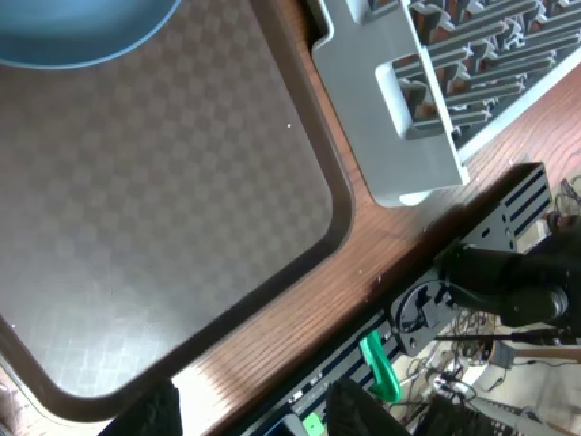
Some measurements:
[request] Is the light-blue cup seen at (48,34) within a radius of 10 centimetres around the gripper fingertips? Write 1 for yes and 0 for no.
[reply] 0
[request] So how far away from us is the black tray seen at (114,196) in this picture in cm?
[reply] Around 31 centimetres.
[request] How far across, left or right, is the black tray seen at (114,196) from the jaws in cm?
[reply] 9 centimetres to the left.
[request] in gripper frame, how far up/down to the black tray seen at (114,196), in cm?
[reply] 3 centimetres down.
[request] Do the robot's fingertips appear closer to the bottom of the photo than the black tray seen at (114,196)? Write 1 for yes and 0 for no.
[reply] 1.
